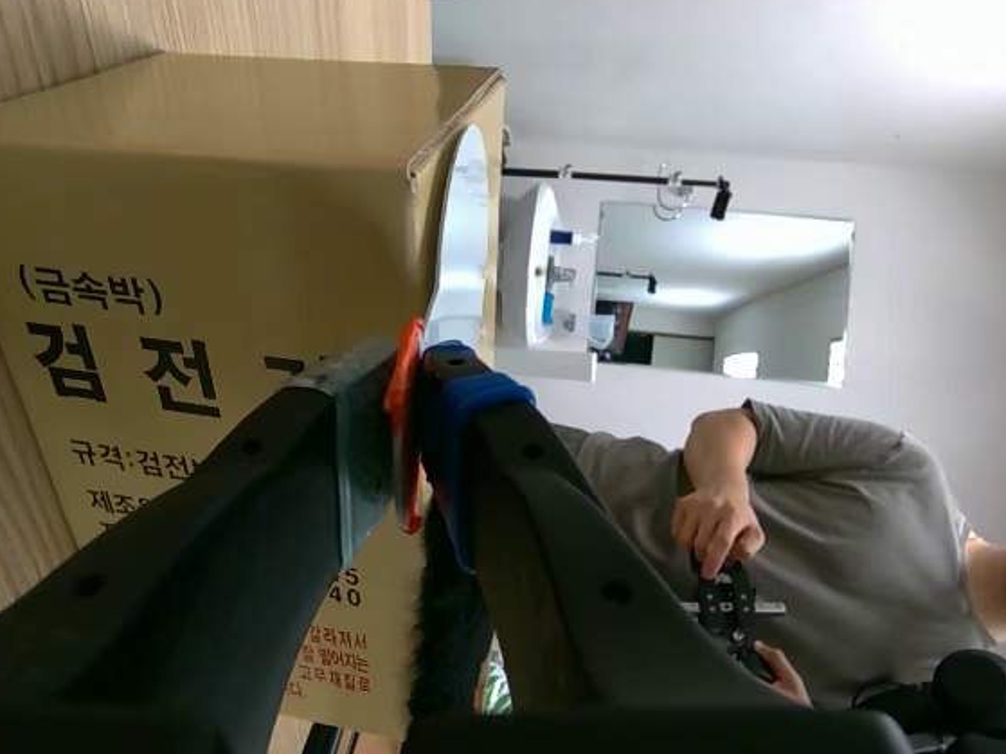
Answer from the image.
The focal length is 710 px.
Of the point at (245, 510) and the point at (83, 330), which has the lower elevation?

point at (83, 330)

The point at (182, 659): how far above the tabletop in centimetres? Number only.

9.9

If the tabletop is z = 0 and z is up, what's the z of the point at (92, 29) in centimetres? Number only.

0.0

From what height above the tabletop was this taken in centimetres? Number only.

13.2

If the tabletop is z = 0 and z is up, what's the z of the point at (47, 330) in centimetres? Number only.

1.9

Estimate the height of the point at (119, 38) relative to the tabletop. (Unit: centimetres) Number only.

0.0

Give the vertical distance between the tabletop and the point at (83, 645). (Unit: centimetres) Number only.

9.6

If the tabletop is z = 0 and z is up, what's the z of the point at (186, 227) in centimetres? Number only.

5.8

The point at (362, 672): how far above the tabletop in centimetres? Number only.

8.4

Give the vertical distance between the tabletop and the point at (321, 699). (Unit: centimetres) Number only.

7.0

